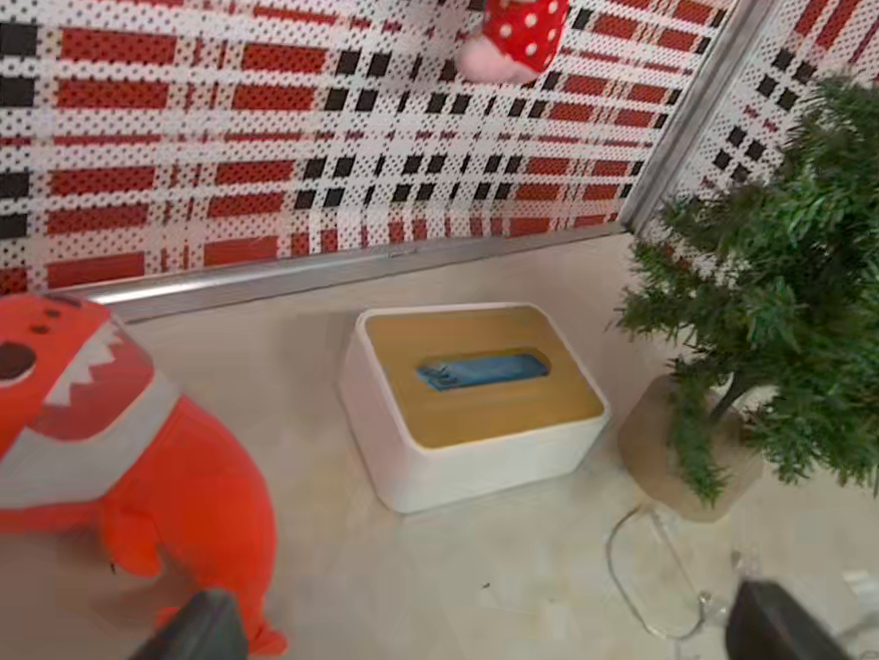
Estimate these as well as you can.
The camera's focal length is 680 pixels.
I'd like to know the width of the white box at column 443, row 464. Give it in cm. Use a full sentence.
The breadth of the white box at column 443, row 464 is about 18.6 cm.
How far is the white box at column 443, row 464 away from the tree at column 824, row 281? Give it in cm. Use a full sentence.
Taking depth into account, the white box at column 443, row 464 and the tree at column 824, row 281 are 28.1 cm apart.
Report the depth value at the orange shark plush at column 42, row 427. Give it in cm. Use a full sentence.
In camera coordinates, the orange shark plush at column 42, row 427 has a depth of 31.1 cm.
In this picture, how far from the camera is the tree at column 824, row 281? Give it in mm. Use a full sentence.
The tree at column 824, row 281 sits 462 mm from the camera.
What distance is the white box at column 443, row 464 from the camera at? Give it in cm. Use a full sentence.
Seen from the camera, the white box at column 443, row 464 lies at a depth of 43.3 cm.
